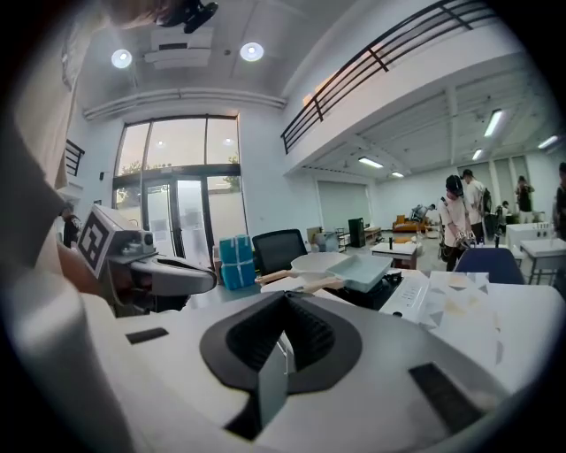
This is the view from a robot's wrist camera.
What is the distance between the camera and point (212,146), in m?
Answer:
3.166 m
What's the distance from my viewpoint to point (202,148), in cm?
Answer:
303.2 cm
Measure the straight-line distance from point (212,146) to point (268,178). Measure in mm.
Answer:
1851 mm
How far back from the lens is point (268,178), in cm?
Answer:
354.3 cm
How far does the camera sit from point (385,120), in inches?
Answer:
67.5 in
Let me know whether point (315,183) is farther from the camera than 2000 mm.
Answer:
yes
